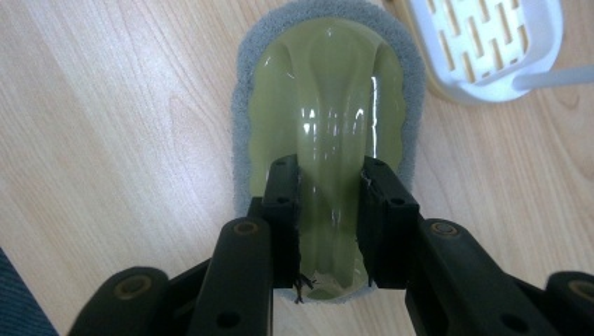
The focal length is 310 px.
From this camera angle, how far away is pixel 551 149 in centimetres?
19.4

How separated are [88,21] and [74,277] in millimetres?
146

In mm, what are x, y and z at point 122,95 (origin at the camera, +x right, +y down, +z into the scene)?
(-94, -39, 164)

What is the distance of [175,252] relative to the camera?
184 mm

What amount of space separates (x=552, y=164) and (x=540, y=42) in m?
0.082

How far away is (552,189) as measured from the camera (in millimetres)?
200

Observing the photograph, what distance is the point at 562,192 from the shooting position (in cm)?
20.1

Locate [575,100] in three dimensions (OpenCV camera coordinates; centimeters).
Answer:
(17.4, -4.2, 18.9)

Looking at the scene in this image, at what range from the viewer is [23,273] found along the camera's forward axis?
178 millimetres

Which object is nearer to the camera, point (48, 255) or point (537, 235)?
point (48, 255)

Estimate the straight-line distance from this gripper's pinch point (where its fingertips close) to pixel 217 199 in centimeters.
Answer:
8.8

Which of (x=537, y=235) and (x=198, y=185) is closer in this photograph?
(x=198, y=185)

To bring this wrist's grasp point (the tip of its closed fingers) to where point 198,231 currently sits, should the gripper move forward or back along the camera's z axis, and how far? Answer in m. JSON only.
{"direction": "forward", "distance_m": 0.070}

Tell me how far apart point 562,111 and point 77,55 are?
0.285 m

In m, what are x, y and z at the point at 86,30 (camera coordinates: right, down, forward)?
(-0.109, -0.072, 0.157)

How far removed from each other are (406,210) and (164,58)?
149 millimetres

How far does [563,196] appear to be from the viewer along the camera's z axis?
7.93 inches

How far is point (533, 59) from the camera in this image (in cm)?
16.0

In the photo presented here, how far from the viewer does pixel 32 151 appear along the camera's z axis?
166mm

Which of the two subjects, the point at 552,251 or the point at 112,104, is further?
the point at 552,251

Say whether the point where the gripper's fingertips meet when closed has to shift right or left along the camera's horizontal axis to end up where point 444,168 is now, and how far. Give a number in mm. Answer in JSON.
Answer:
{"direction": "right", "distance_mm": 84}

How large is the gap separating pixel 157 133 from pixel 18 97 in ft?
0.236

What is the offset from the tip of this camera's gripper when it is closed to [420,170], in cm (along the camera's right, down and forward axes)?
(6.8, -0.5, 7.6)

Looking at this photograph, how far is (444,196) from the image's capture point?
0.636 ft

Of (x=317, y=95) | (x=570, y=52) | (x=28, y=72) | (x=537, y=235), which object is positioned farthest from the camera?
(x=537, y=235)

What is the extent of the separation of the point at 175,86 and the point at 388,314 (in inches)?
7.83

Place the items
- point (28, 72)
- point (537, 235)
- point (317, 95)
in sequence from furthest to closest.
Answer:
point (537, 235)
point (28, 72)
point (317, 95)
